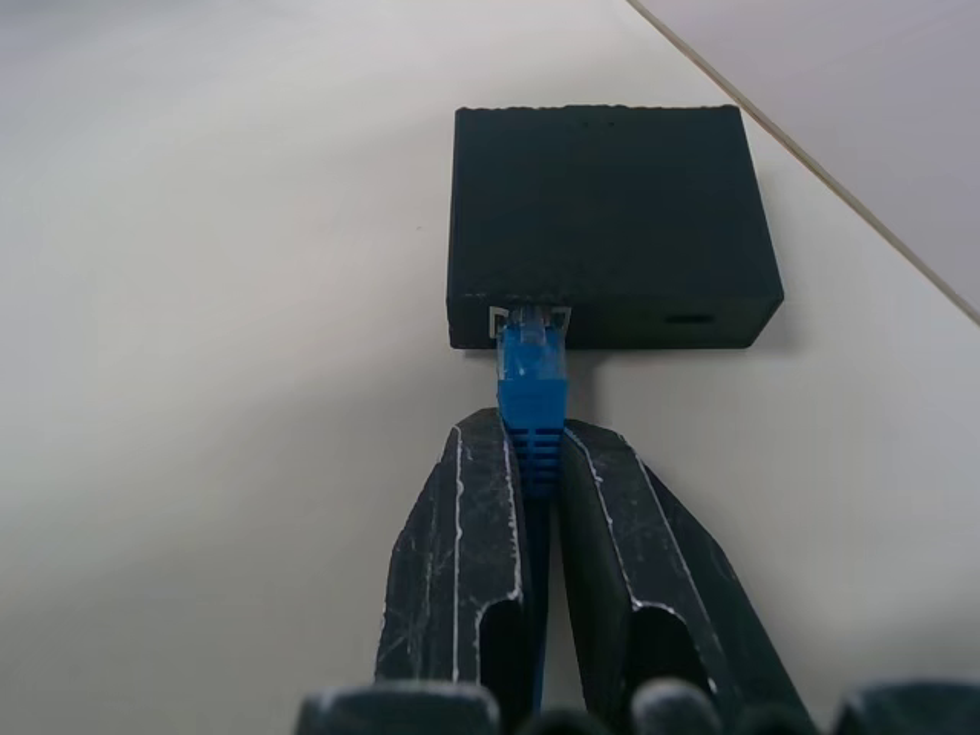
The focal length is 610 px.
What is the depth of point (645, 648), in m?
0.06
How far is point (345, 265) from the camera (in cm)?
12.3
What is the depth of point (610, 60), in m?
0.15
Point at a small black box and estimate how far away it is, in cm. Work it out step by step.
Position in the image: (620, 215)
Edges: (450, 227), (766, 227)
Apparent size = 766 - 450 = 316 px
Physical size ≈ 5.3 cm
Distance = focal length * physical size / apparent size = 610 * 5.3 / 316 = 10.2 cm
